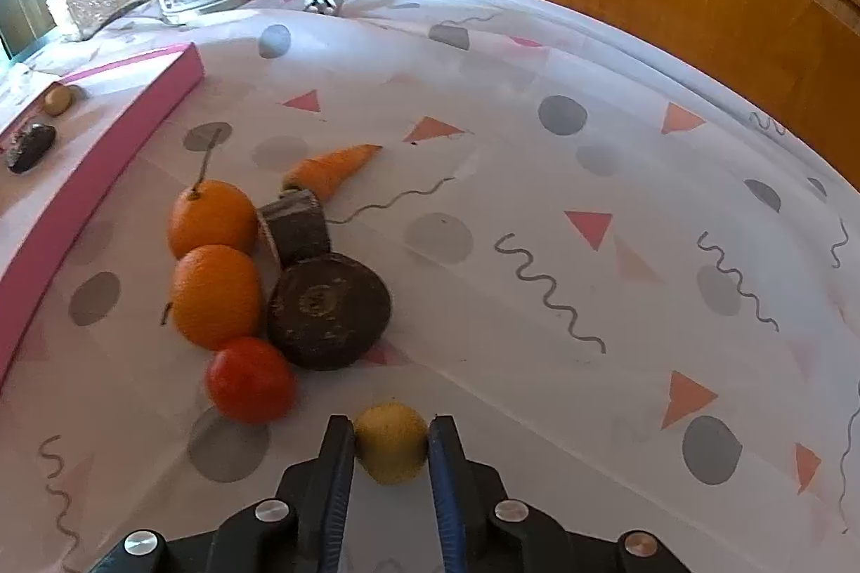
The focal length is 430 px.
> More than 0.79 inches wide: is that true of the dark round fruit at (x=330, y=309)?
yep
> Give the depth of the small yellow fruit at (x=389, y=430) relative to the camera. Use a full sentence.
The camera sees the small yellow fruit at (x=389, y=430) at a depth of 4.6 inches.
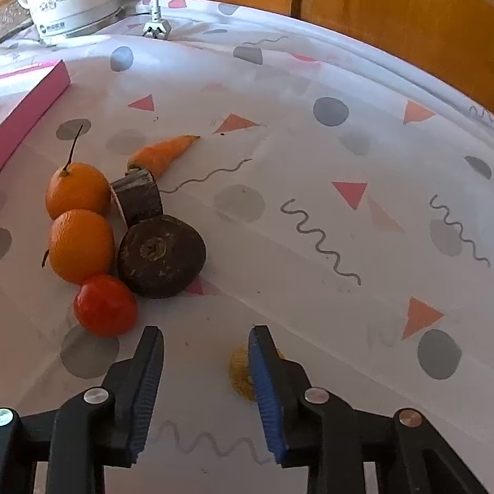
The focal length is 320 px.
> More than 2 inches wide: is that true of the red tomato at (x=103, y=305)?
nope
> Give the depth of the red tomato at (x=103, y=305) relative to the camera. Use a full sentence.
The camera sees the red tomato at (x=103, y=305) at a depth of 5.5 inches.
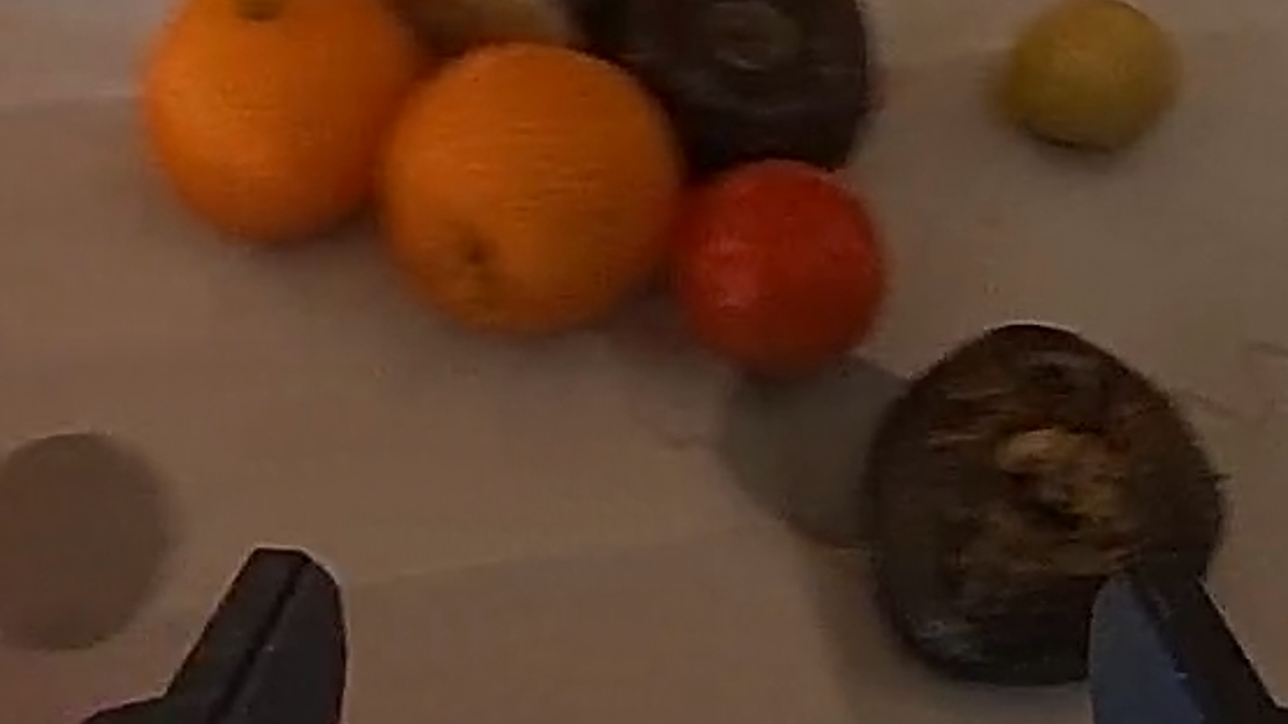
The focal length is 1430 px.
> More than 0.5 inches wide: is that true of the small yellow fruit at (x=1091, y=73)?
yep
> Give the depth of the dark round fruit at (x=1026, y=469) relative to the camera. Use a full sentence.
The camera sees the dark round fruit at (x=1026, y=469) at a depth of 6.6 inches.
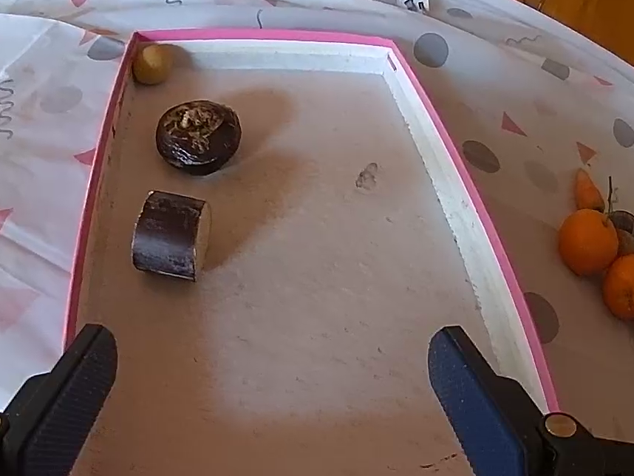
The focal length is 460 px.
> Give the depth of the pink-rimmed tray at (x=273, y=420) relative to the camera. Use a full sentence.
The camera sees the pink-rimmed tray at (x=273, y=420) at a depth of 6.5 inches.
